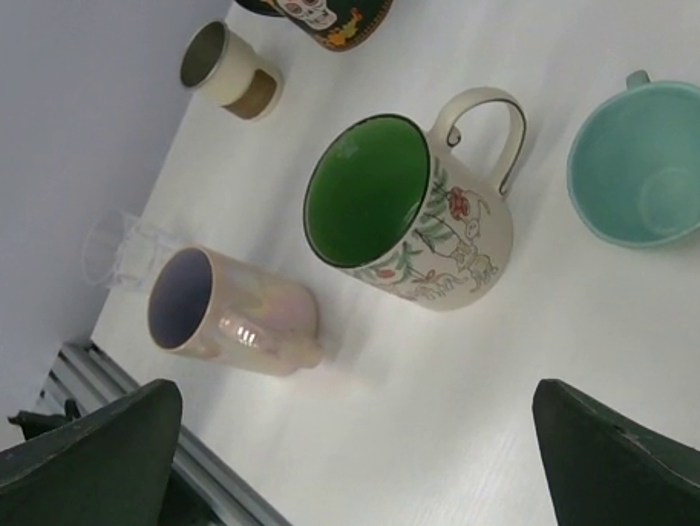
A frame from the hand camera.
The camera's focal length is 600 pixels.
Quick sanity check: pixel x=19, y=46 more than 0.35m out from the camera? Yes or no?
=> yes
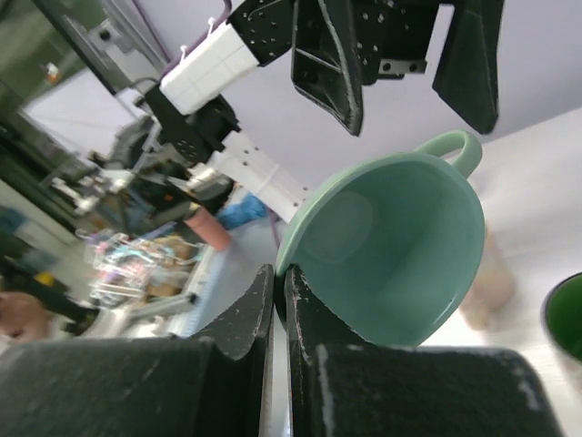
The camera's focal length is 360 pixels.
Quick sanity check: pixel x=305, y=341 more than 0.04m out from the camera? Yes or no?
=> yes
